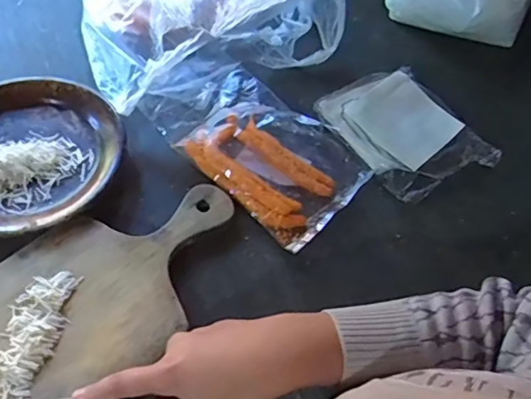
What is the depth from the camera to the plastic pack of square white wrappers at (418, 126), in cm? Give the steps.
Edge pixels: (314, 106), (500, 156)
Actual span across the view ≈ 21.3 cm
Span in the image = √((500 − 314)² + (156 − 106)²) = 193 px
Focal length ≈ 530 px
Distance from the camera = focal length × actual span / span in the image = 530 × 21.3 / 193 = 58.5 cm
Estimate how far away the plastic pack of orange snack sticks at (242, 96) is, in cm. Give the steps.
Edge pixels: (173, 67), (335, 214)
Actual span across the view ≈ 23.2 cm
Span in the image = √((335 − 173)² + (214 − 67)²) = 219 px
Distance from the camera = focal length × actual span / span in the image = 530 × 23.2 / 219 = 56.1 cm
